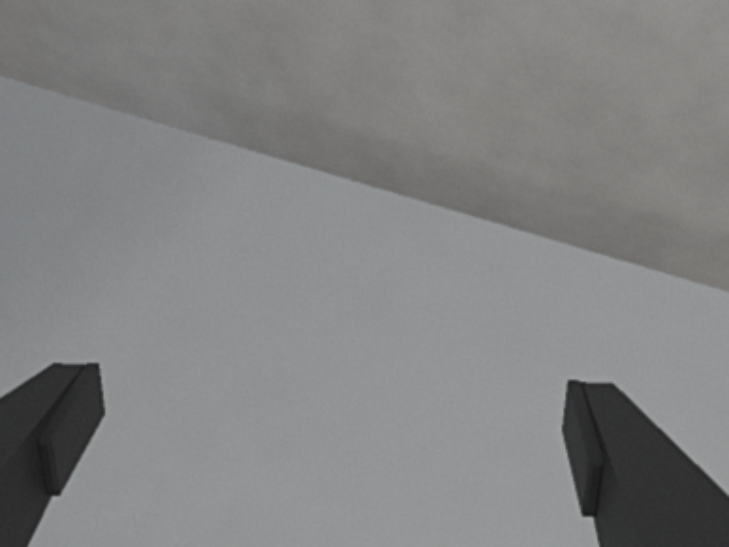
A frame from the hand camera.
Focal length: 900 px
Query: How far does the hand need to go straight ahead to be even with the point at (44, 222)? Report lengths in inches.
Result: 11.6 inches
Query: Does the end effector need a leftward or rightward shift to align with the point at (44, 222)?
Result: left
